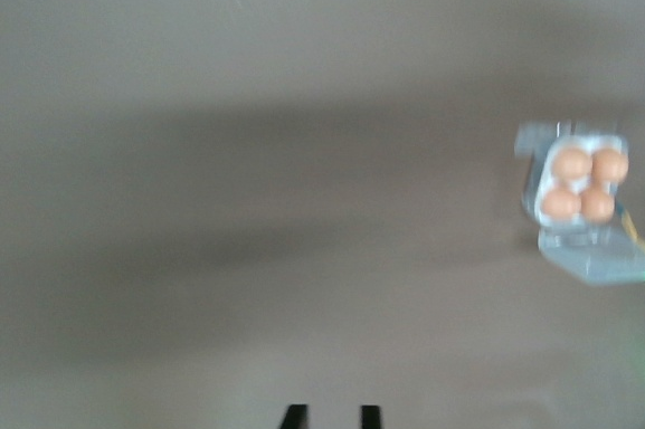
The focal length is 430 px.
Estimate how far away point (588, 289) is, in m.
0.628
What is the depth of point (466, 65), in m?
0.422
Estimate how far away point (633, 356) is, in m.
0.744
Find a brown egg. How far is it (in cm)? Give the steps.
Location: (570, 164)
Edge pixels: (551, 163), (591, 163)
Span in pixels = 591 - 551 = 40 px
True span ≈ 4.4 cm
Depth = focal length * true span / span in pixels = 430 * 4.4 / 40 = 47.3 cm
